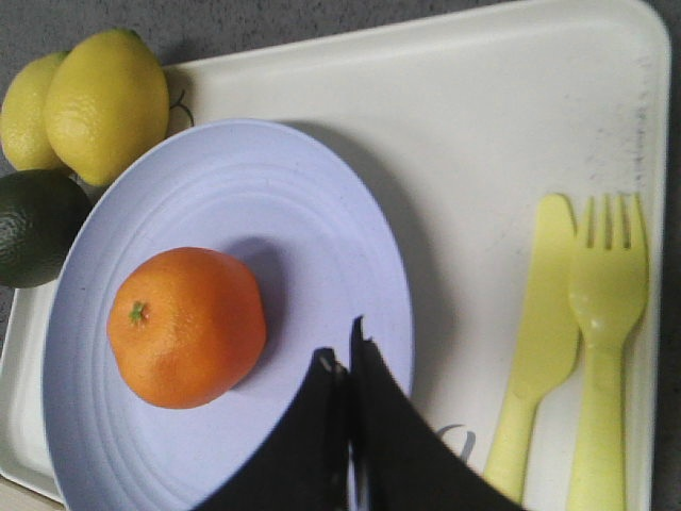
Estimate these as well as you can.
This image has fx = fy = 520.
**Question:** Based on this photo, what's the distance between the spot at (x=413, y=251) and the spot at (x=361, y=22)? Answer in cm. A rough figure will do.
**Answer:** 13 centimetres

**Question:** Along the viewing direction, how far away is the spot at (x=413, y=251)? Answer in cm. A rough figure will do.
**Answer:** 23 centimetres

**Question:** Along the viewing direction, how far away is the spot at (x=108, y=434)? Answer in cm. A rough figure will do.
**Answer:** 29 centimetres

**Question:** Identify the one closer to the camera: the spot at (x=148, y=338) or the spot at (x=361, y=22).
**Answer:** the spot at (x=148, y=338)

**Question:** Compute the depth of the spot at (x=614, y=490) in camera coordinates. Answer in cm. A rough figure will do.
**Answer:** 18 centimetres

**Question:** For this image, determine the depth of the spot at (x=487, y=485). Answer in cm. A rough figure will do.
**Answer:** 7 centimetres

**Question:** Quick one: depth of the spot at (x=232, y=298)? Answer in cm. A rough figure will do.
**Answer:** 22 centimetres

